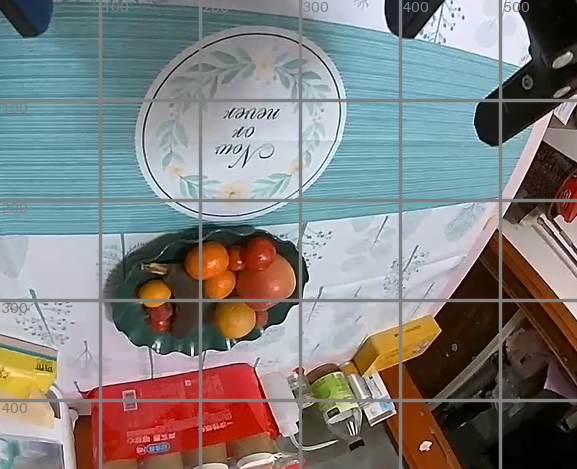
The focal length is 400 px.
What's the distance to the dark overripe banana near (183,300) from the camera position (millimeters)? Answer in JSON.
{"estimate_mm": 432}

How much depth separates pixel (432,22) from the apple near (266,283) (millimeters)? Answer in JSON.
{"estimate_mm": 89}

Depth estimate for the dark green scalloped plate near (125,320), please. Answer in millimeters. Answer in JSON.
{"estimate_mm": 448}

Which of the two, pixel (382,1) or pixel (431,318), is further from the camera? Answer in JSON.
{"estimate": "pixel (431,318)"}

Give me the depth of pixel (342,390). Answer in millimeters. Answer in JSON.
{"estimate_mm": 770}

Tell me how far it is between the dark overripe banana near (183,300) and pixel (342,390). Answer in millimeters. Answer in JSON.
{"estimate_mm": 478}

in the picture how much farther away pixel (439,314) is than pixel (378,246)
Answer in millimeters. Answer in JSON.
{"estimate_mm": 1218}

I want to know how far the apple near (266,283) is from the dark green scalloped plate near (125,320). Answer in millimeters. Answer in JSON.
{"estimate_mm": 179}

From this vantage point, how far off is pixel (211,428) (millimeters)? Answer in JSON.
{"estimate_mm": 552}

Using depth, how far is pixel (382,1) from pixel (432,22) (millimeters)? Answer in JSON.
{"estimate_mm": 74}

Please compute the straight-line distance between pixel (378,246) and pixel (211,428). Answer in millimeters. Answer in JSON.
{"estimate_mm": 367}

